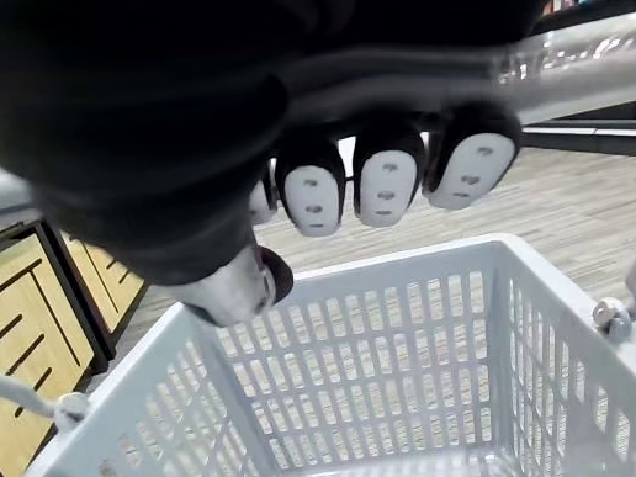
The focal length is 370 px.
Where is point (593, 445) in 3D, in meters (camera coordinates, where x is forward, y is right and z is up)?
(0.156, 0.116, -0.087)

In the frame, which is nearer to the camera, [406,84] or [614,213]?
[406,84]

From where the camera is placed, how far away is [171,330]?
0.272 meters

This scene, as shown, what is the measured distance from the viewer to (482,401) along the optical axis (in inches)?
11.67

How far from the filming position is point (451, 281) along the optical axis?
0.912 feet

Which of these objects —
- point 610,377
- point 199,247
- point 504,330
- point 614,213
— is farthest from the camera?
point 614,213

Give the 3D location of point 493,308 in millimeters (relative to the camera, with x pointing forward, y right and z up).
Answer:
(271, 128, -51)

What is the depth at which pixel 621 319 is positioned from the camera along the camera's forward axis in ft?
0.478

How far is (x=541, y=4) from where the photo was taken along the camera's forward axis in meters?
0.062

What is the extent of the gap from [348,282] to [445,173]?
0.689 feet

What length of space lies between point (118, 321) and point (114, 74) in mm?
1631

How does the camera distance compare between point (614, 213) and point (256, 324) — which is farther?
point (614, 213)

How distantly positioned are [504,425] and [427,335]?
0.090 m

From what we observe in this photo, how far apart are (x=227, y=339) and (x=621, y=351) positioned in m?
0.258

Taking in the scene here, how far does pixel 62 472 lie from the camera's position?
0.539 feet

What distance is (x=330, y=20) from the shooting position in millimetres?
56

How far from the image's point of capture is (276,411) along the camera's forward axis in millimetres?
329
